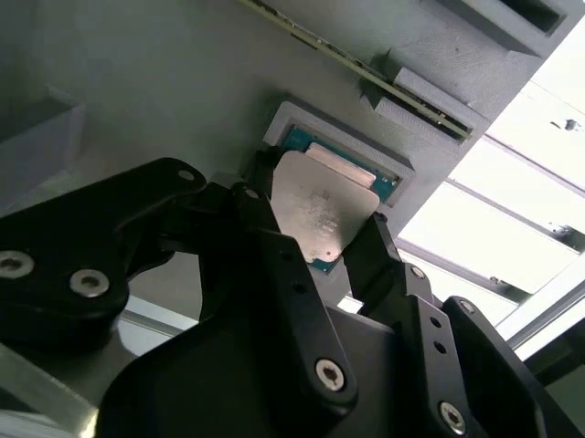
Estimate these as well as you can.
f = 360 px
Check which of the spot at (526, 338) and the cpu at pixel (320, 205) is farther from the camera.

The spot at (526, 338).

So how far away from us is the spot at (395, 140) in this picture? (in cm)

14.0 cm.

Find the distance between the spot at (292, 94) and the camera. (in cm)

13.4 cm.

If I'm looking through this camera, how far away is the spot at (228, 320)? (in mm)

73 mm.

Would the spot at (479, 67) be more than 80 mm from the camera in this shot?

Yes.

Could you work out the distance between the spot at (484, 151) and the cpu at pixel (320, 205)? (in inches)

2.9 in.

